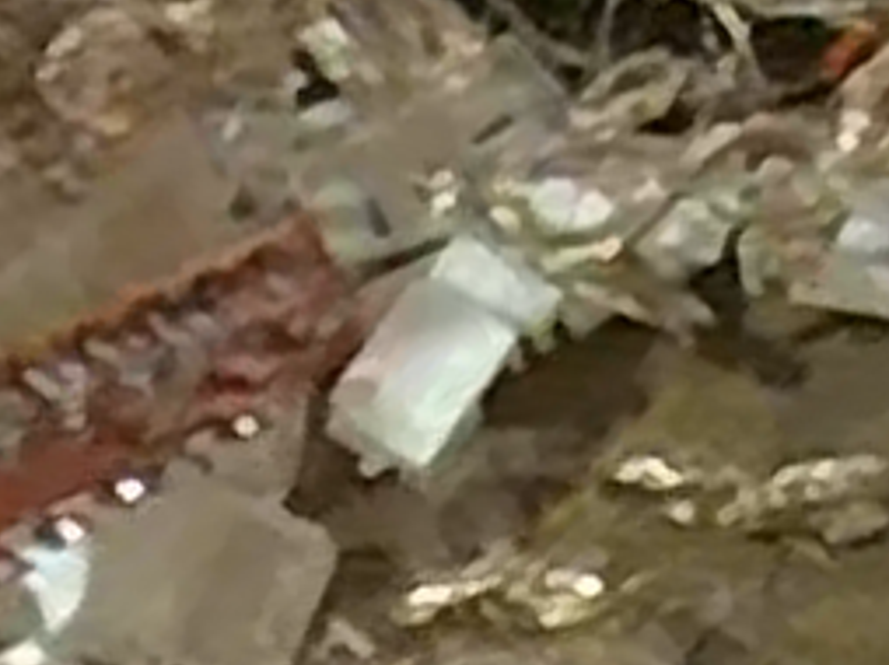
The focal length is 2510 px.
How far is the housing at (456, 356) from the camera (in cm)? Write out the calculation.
Edge pixels: (516, 254), (351, 457)
Physical size ≈ 3.7 cm
Apparent size = √((516 - 351)² + (457 - 254)²) = 262 px
Distance from the camera = focal length × physical size / apparent size = 2510 × 3.7 / 262 = 35.4 cm
